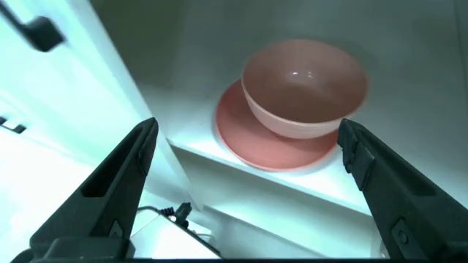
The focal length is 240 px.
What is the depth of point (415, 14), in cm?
37.8
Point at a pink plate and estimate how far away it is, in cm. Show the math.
Pixel: (273, 153)
Edge pixels: (217, 108), (318, 160)
Size in the image = √((318 − 217)² + (160 − 108)²) = 114 px
Physical size ≈ 14.2 cm
Distance = focal length × physical size / size in the image = 240 × 14.2 / 114 = 29.9 cm
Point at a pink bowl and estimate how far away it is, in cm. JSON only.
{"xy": [304, 79], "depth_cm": 32.2}
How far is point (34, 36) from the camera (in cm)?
18.4
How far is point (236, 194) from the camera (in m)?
0.544
